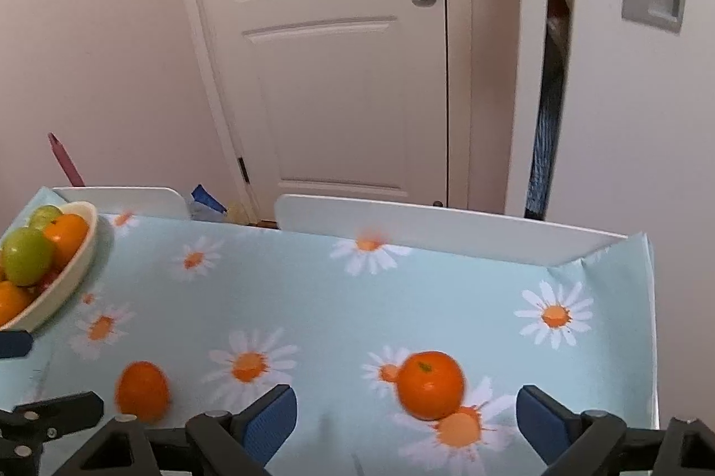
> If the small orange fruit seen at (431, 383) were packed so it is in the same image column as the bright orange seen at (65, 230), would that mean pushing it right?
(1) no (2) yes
1
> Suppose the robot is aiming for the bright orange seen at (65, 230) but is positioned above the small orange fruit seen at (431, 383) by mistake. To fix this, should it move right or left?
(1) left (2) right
1
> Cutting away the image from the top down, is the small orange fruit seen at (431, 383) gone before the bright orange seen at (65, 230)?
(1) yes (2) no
2
